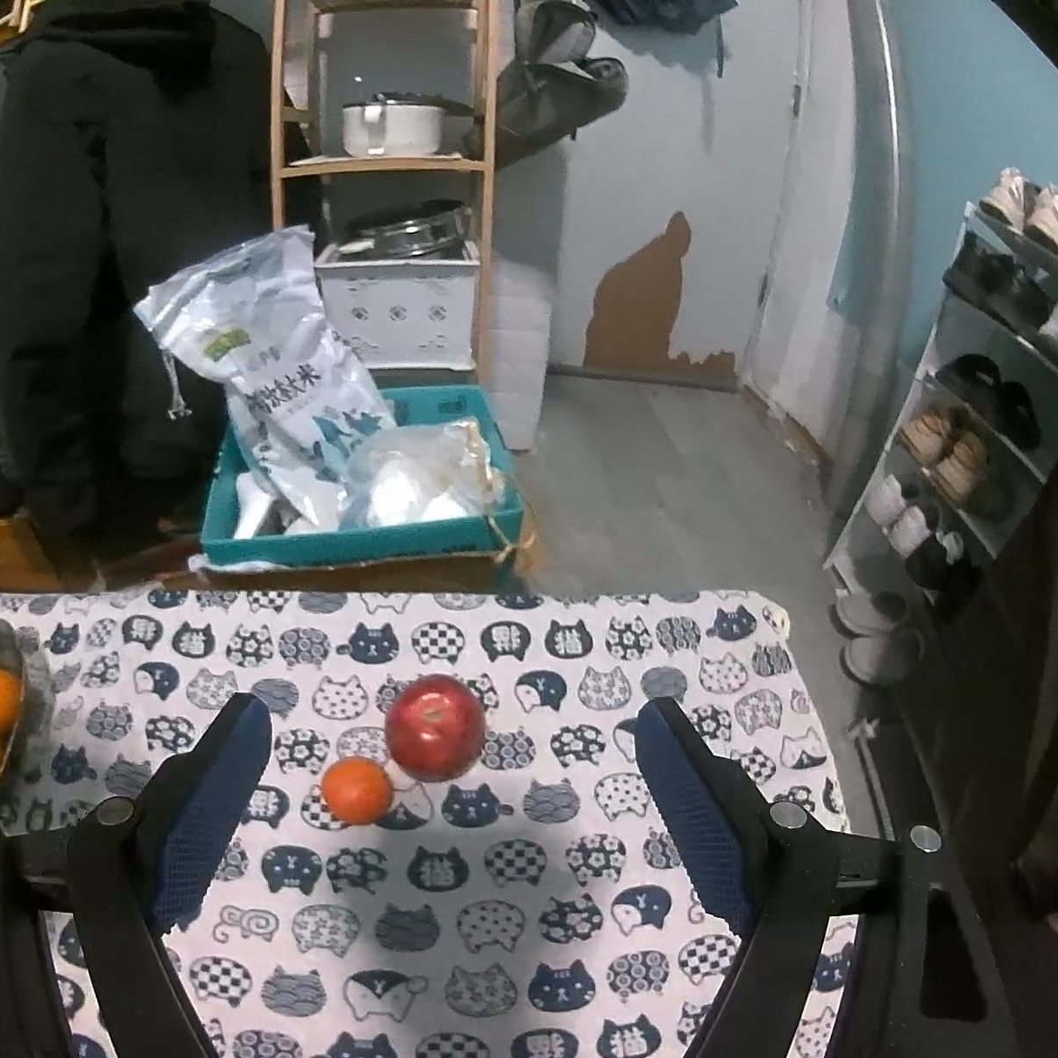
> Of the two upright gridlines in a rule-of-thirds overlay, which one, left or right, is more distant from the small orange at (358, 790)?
right
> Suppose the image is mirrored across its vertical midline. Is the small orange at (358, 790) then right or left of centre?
right
